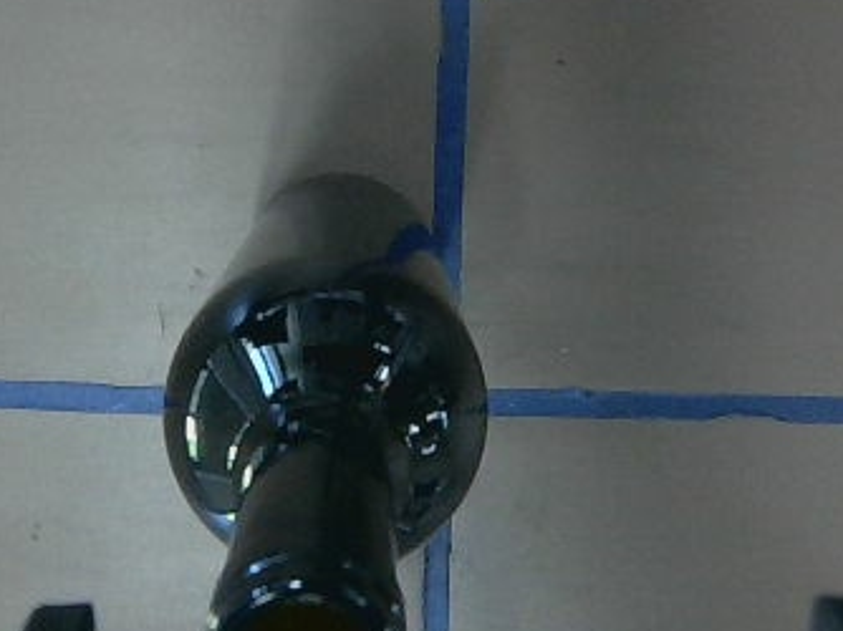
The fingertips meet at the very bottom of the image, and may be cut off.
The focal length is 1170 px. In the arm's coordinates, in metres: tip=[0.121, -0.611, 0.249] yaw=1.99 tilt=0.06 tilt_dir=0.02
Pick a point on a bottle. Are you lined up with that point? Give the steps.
Bottle: pixel (324, 395)
Where the gripper would land: (424, 421)
Gap right in the picture ≈ -0.020 m
Gap up in the picture ≈ 0.010 m
Picture right, in the arm's axes = (cos(yaw), sin(yaw)) = (cos(1.99), sin(1.99)) = (-0.407, 0.913)
Picture up, in the arm's axes = (-sin(yaw), cos(yaw)) = (-0.913, -0.407)
Move = gap right · picture right + gap up · picture up = -0.020 · (-0.407, 0.913) + 0.010 · (-0.913, -0.407) = (-0.001, -0.022) m
Target = tip + move = (0.121, -0.611) + (-0.001, -0.022) = (0.120, -0.633) m
Length of the move = √((-0.001)² + (-0.022)²) = 0.022 m
Lined up (within 0.02 m)? 0.022 ≥ 0.02, so no
